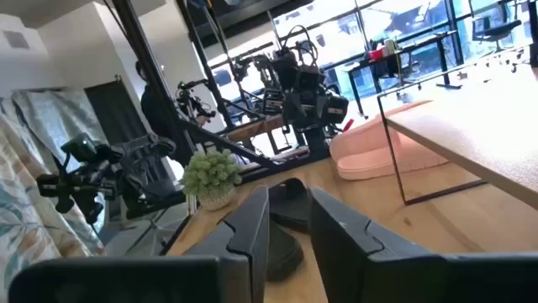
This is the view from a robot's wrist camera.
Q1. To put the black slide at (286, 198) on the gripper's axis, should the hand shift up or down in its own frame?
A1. down

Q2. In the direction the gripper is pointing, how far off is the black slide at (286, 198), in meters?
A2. about 0.375 meters

